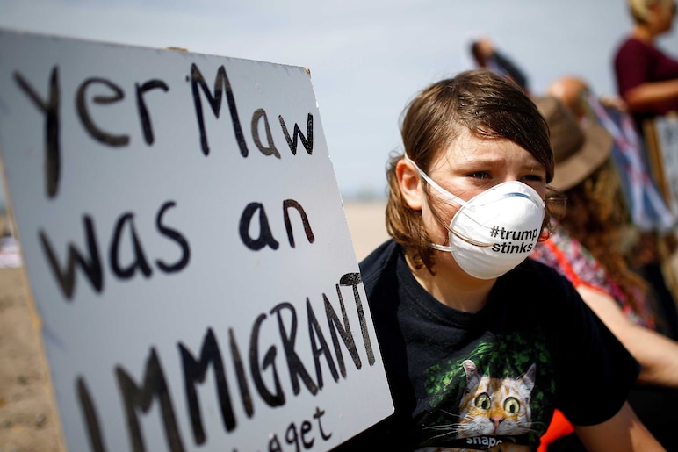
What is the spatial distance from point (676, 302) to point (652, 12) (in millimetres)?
2407

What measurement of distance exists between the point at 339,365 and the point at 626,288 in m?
2.00

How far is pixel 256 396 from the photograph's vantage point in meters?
1.01

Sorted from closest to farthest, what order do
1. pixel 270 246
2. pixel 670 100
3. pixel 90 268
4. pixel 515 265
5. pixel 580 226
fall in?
pixel 90 268, pixel 270 246, pixel 515 265, pixel 580 226, pixel 670 100

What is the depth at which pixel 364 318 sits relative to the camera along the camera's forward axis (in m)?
1.24

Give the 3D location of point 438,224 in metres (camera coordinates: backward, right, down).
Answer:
(-1.43, 0.28, -0.01)

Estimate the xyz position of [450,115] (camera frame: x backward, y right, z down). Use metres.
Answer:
(-1.41, 0.31, -0.31)

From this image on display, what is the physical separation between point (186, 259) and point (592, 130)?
263 centimetres

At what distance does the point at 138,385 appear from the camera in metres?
0.88

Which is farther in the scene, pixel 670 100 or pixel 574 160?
pixel 670 100

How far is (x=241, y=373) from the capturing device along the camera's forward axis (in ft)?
3.28

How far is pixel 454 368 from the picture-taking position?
138 centimetres

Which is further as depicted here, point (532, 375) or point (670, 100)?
point (670, 100)

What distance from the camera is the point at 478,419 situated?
1389 mm

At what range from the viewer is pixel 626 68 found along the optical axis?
4242mm

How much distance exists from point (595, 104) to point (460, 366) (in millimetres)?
3162

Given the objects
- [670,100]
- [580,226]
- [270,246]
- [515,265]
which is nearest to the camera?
[270,246]

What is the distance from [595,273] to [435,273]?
3.41ft

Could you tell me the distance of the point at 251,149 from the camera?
1.11 metres

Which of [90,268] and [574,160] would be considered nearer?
[90,268]

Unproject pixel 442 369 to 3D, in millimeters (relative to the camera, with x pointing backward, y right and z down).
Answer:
(-1377, 281, 389)

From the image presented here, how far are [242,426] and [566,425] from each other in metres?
1.37

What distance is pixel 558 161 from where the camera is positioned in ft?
8.28
